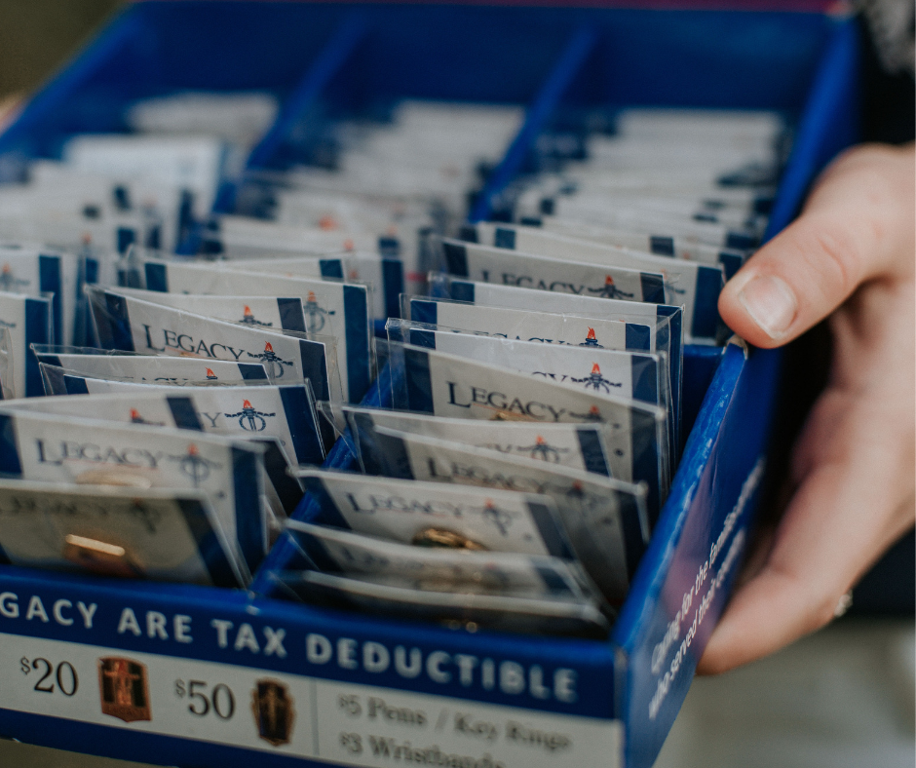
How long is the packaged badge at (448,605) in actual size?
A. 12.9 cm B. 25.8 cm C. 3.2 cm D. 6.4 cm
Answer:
D. 6.4 cm
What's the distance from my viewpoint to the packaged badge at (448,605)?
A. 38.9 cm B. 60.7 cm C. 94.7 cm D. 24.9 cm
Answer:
D. 24.9 cm
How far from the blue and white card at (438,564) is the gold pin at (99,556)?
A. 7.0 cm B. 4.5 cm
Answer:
A. 7.0 cm
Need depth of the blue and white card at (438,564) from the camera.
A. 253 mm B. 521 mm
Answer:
A. 253 mm
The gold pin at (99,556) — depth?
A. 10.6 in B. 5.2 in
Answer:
A. 10.6 in
